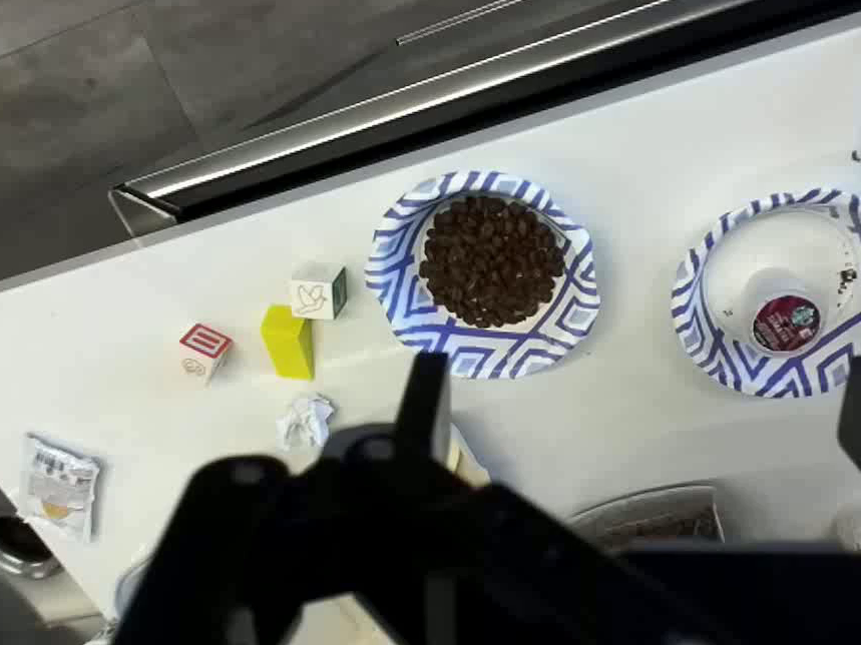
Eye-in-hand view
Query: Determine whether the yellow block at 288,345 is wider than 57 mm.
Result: No.
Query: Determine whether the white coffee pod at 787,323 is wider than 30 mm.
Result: Yes.
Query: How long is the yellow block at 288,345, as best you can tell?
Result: Best guess, 54 mm.
